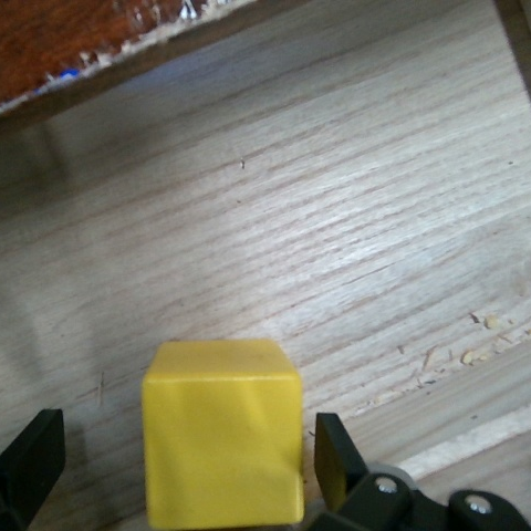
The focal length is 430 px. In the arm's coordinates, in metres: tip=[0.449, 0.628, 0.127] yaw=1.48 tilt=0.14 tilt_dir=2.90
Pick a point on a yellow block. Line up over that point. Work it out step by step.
Yellow block: at (222, 401)
Going straight down, the gripper lands at: (193, 423)
Gap right in the image ~ 0.010 m
Gap up in the image ~ 0.018 m
Image right, in the arm's axes = (cos(yaw), sin(yaw)) = (cos(1.48), sin(1.48)) = (0.091, 0.996)
Image up, in the arm's axes = (-sin(yaw), cos(yaw)) = (-0.996, 0.091)
Move = gap right * image right + gap up * image up = 0.010 * (0.091, 0.996) + 0.018 * (-0.996, 0.091) = (-0.017, 0.012) m
Goal = tip + move = (0.449, 0.628) + (-0.017, 0.012) = (0.432, 0.640) m
Distance to move = sqrt((-0.017)**2 + 0.012**2) = 0.021 m
Lined up to begin with (within 0.02 m)? 0.021 >= 0.02, so no
